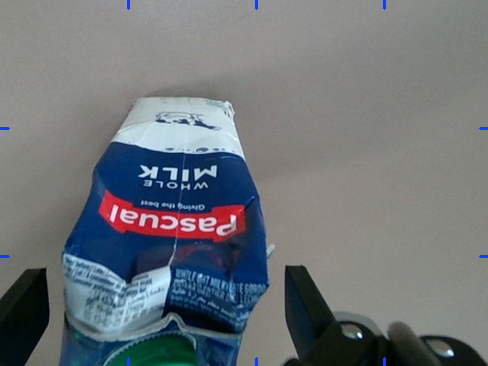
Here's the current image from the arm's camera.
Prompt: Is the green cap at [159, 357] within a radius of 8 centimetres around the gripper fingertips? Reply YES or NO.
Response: YES

